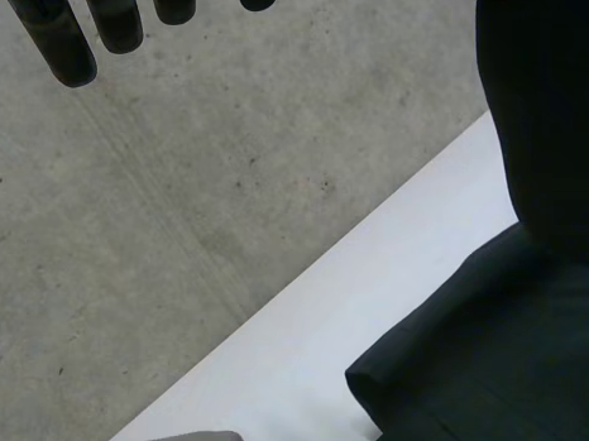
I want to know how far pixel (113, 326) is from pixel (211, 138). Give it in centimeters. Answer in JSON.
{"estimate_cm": 26.9}
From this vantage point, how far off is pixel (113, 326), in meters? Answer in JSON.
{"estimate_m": 0.590}
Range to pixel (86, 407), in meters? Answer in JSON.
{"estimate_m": 0.573}
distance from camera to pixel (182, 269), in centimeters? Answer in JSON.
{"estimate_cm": 63.1}
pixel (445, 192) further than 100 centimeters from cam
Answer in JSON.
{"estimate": false}
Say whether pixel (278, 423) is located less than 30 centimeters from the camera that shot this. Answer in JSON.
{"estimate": false}
